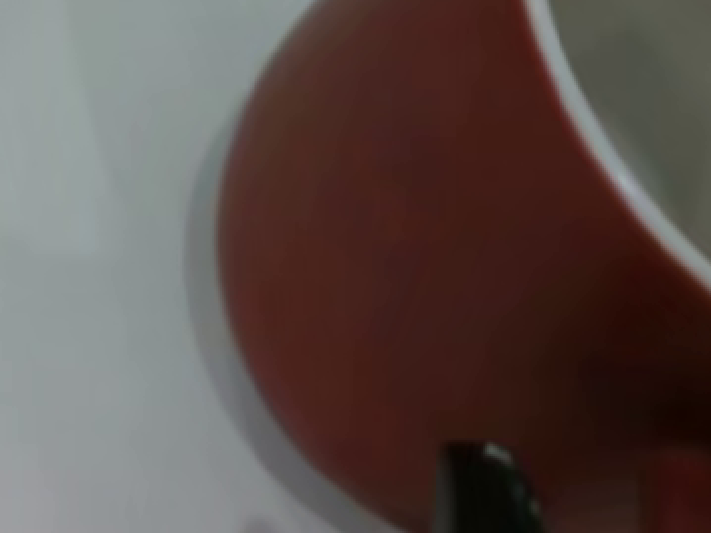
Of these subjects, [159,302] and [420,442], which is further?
[159,302]

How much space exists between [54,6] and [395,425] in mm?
99

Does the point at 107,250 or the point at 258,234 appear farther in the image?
the point at 107,250

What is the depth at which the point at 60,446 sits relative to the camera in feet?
0.582

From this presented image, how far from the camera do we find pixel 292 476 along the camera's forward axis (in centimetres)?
19.1

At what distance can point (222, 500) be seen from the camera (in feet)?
0.608

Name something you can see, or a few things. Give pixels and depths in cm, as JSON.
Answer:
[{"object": "red cup", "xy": [486, 242], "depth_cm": 13.0}]

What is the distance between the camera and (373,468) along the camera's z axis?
0.534 feet

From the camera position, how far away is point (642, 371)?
0.411 ft

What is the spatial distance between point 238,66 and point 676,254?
0.376 feet

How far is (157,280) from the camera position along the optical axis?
193 mm

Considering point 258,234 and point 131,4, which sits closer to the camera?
point 258,234

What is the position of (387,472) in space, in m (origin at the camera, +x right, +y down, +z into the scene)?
(0.004, 0.027, 0.161)

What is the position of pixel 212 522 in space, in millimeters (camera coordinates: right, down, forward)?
(-22, 39, 184)

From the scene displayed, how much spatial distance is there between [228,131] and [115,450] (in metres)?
0.060

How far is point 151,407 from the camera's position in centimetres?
18.5

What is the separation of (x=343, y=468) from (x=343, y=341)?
0.024 m

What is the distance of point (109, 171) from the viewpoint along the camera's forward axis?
7.72 inches
